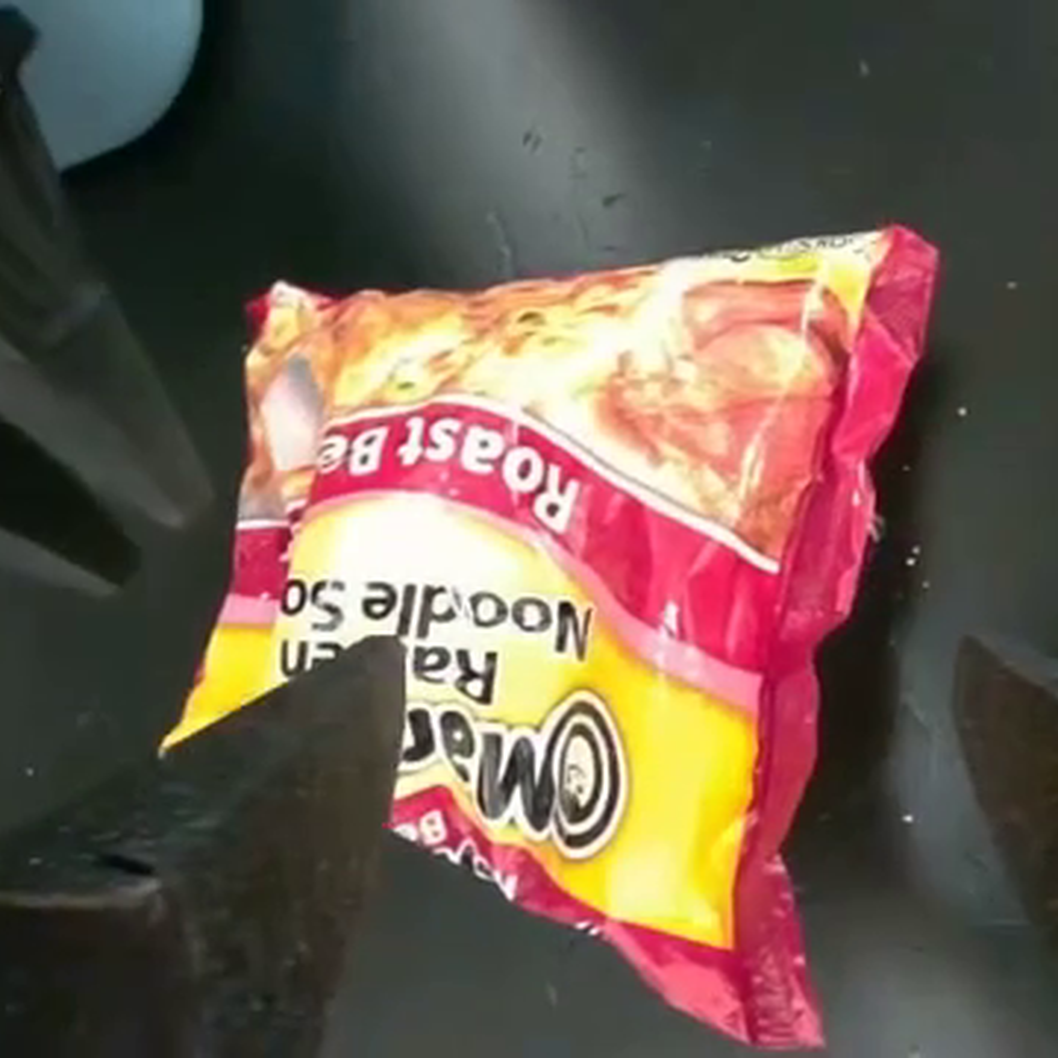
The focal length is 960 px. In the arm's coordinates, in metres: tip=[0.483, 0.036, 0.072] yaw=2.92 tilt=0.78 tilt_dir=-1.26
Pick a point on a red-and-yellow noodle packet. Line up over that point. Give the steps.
Red-and-yellow noodle packet: pixel (553, 495)
Where the gripper would land: (772, 708)
Offset right in the image ≈ -0.027 m
Offset up in the image ≈ 0.031 m
Image right, in the arm's axes = (cos(yaw), sin(yaw)) = (cos(2.92), sin(2.92)) = (-0.976, 0.220)
Image up, in the arm's axes = (-sin(yaw), cos(yaw)) = (-0.220, -0.976)
Move = offset right * image right + offset up * image up = -0.027 * (-0.976, 0.220) + 0.031 * (-0.220, -0.976) = (0.020, -0.036) m
Goal = tip + move = (0.483, 0.036) + (0.020, -0.036) = (0.503, 0.000) m
Distance to move = sqrt(0.020^2 + (-0.036)^2) = 0.041 m
Lined up before moving (within 0.02 m)? 0.041 >= 0.02, so no
